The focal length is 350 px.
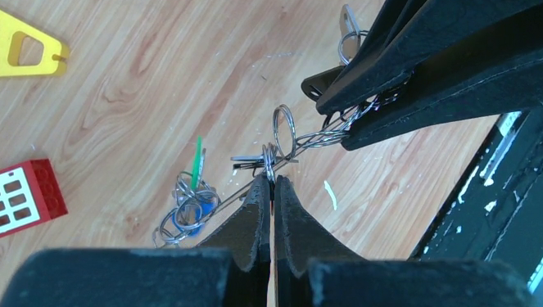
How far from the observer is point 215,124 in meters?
0.384

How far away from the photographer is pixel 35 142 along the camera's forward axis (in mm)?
383

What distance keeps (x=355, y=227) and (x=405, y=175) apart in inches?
3.13

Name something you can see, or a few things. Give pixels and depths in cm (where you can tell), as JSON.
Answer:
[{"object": "silver key", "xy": [247, 160]}, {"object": "red toy brick", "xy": [1, 205], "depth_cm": 35.2}]

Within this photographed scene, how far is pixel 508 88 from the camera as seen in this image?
0.327 feet

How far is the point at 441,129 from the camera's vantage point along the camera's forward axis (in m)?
0.386

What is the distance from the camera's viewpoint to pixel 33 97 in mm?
381

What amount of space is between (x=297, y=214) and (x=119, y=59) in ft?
1.139

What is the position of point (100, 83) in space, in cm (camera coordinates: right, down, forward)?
(-18.5, -7.6, 38.1)

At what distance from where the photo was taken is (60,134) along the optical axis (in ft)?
1.256

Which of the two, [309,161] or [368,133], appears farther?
[309,161]

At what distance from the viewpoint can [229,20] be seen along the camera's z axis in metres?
0.379

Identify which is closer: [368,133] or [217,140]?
[368,133]

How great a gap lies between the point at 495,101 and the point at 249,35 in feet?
1.021

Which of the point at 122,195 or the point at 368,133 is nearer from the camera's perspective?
the point at 368,133

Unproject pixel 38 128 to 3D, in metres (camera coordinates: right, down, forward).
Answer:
(-0.252, -0.027, 0.382)

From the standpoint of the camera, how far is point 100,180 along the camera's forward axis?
1.263 feet

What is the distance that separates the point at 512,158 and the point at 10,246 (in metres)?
0.560
